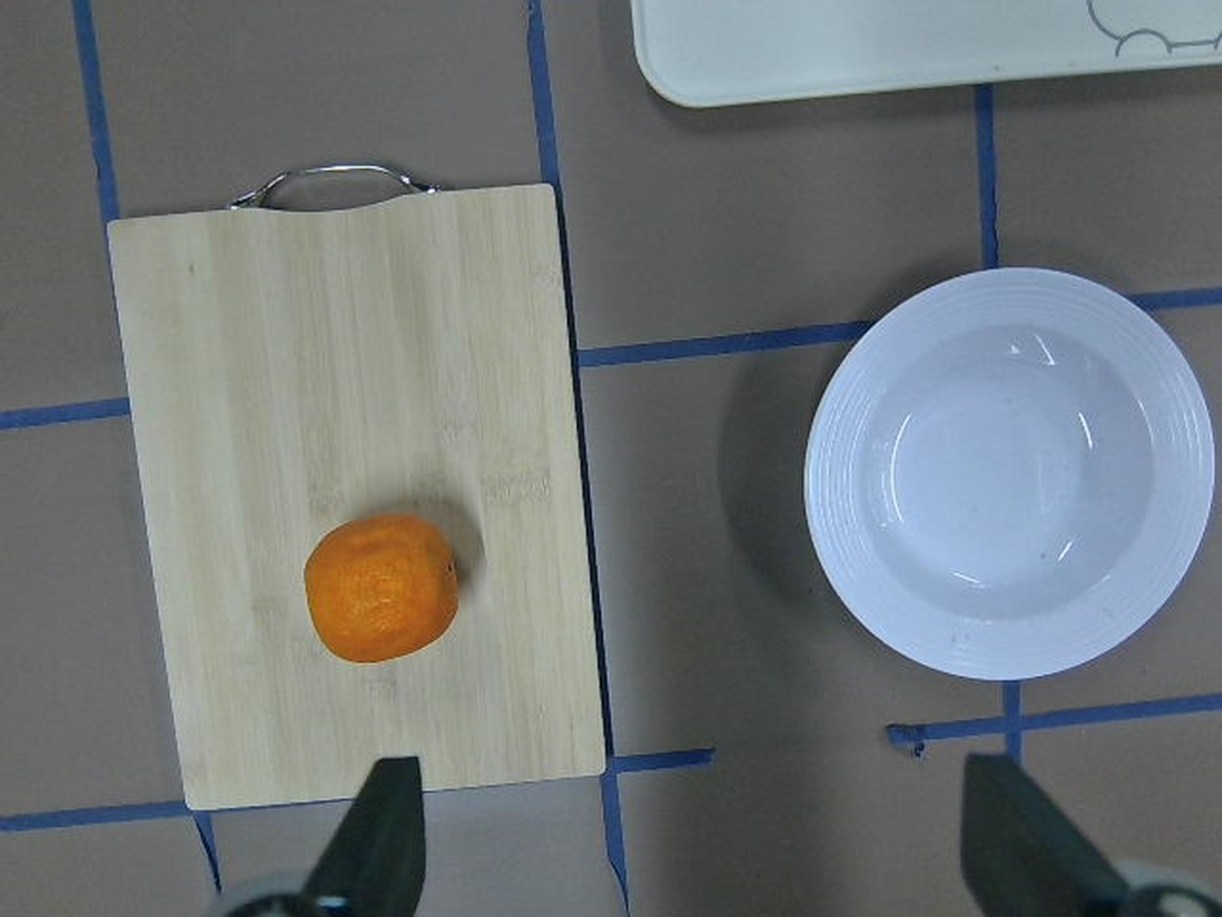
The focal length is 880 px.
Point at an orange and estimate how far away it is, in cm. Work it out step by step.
Position in the image: (382, 587)
Opposite edges: (308, 606), (456, 569)
Apparent size = √((456 - 308)² + (606 - 569)²) = 153 px
Physical size ≈ 7.4 cm
Distance = focal length · physical size / apparent size = 880 · 7.4 / 153 = 42.6 cm
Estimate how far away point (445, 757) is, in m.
0.508
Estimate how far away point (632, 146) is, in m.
0.484
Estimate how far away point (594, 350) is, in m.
0.496
